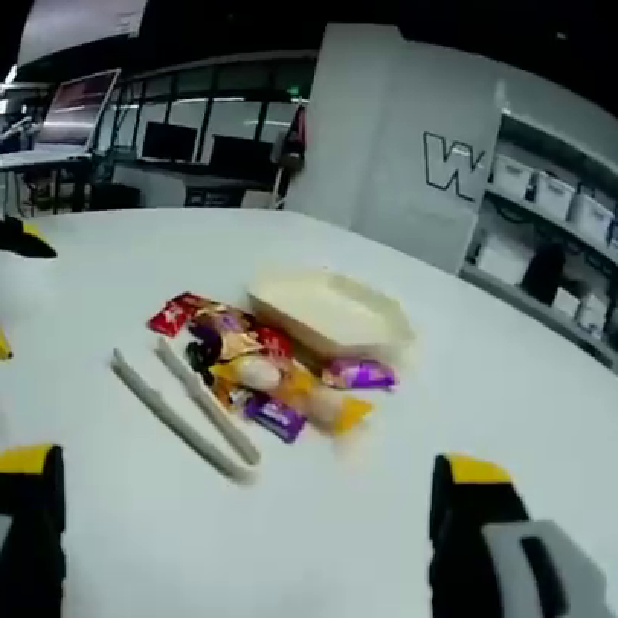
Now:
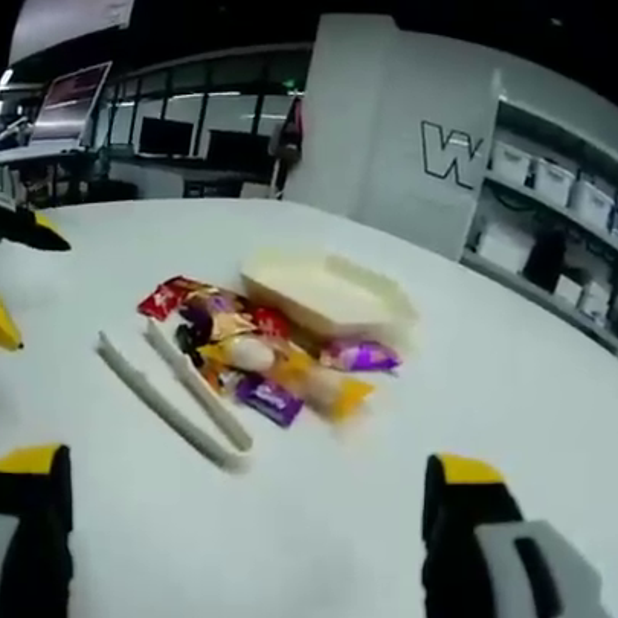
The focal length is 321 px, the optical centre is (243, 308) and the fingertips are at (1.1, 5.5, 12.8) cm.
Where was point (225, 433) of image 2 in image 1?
[235, 449]
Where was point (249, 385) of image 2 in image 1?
[257, 403]
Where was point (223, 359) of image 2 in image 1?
[232, 378]
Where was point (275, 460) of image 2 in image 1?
[280, 474]
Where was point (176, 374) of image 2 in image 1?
[188, 392]
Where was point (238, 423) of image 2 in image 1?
[247, 439]
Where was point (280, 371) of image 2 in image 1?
[285, 390]
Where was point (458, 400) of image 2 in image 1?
[452, 416]
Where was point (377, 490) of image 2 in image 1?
[374, 501]
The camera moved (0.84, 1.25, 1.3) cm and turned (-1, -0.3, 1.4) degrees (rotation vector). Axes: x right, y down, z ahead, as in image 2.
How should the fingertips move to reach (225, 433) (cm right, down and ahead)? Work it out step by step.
In image 1: (235, 449)
Lens distortion: too large to triangulate
Depth by eye ≈ 18.1 cm
Right of the camera ≈ -1.1 cm
Down from the camera ≈ 7.5 cm
Offset = (right, down, depth) − fingertips = (-1.1, 7.5, 18.1) − (1.1, 5.5, 12.8) = (-2.2, 2.0, 5.3) cm
Between the fingers? no
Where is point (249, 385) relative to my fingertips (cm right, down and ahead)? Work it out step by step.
In image 1: (257, 403)
Lens distortion: too large to triangulate
Depth by eye ≈ 21.1 cm
Right of the camera = (x − centre x) × depth ÷ focal length = (249 − 243) × 21.1 ÷ 321 = 0.4 cm
Down from the camera = (y − centre y) × depth ÷ focal length = (385 − 308) × 21.1 ÷ 321 = 5.1 cm
Offset = (right, down, depth) − fingertips = (0.4, 5.1, 21.1) − (1.1, 5.5, 12.8) = (-0.7, -0.4, 8.3) cm
Between the fingers? no
